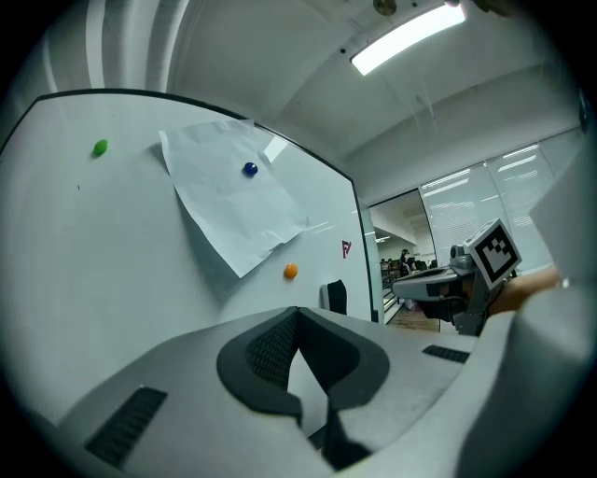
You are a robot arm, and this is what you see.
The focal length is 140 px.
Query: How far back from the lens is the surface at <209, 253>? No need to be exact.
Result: Approximately 20 cm.
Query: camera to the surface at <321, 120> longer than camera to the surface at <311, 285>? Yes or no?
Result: Yes.
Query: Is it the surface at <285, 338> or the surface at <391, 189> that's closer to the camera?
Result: The surface at <285, 338>.
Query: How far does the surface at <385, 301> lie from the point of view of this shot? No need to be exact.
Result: Approximately 287 cm.
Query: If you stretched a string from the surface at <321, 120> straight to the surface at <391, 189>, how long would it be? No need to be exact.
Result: Approximately 164 cm.
